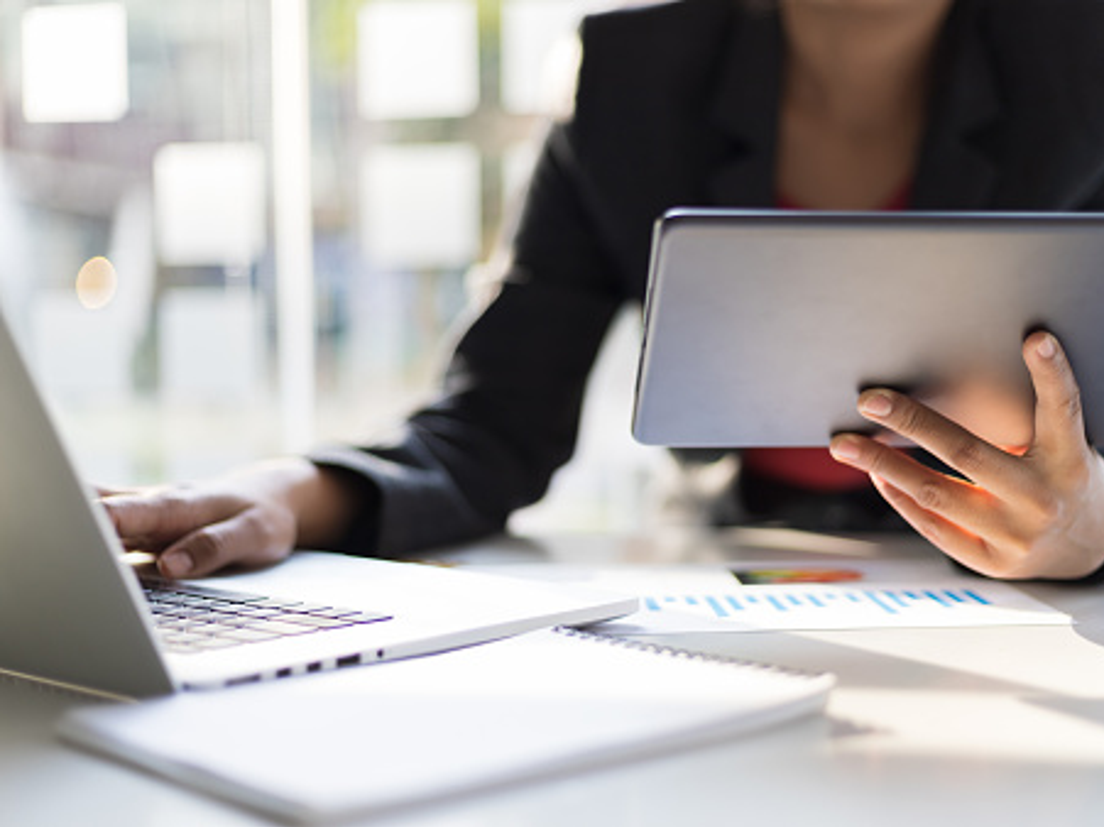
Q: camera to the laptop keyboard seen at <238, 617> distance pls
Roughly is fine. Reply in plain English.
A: The distance from the camera to the laptop keyboard seen at <238, 617> is 746 millimeters.
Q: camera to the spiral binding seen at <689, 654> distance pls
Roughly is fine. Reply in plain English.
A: The distance from the camera to the spiral binding seen at <689, 654> is 695 millimeters.
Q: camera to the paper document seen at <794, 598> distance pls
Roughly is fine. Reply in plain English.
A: The distance from the camera to the paper document seen at <794, 598> is 869 millimeters.
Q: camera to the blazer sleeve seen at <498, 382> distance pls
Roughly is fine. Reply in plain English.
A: The distance from the camera to the blazer sleeve seen at <498, 382> is 1155 millimeters.
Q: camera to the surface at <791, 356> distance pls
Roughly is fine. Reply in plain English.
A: The distance from the camera to the surface at <791, 356> is 819 millimeters.
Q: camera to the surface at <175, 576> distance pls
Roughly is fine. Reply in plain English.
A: The distance from the camera to the surface at <175, 576> is 836 millimeters.
